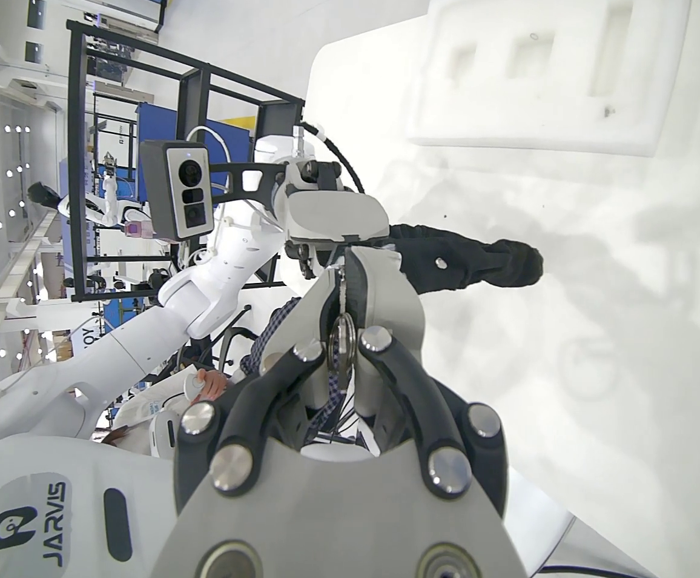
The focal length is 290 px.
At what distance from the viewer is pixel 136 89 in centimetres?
452.6

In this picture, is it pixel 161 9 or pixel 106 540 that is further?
pixel 161 9

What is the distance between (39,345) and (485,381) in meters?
6.45

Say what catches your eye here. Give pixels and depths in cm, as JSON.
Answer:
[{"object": "key", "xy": [341, 300], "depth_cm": 11.6}]

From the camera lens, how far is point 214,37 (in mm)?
2759

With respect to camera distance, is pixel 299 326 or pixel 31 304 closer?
pixel 299 326

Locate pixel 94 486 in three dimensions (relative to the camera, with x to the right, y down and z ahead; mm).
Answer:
(-236, 182, 257)

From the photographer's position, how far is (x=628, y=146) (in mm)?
252

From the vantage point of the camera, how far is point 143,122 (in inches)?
65.37

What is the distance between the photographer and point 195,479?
0.06 metres

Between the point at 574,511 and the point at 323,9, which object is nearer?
the point at 574,511

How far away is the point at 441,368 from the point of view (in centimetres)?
47.4

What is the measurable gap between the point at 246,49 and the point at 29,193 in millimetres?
2093

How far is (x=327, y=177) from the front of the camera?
0.621ft

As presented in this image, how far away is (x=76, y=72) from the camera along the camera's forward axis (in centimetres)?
63.2

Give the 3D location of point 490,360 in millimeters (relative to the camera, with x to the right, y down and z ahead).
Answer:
(197, 103, 413)

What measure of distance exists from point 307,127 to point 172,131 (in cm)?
203.6

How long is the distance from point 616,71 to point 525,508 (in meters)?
0.82
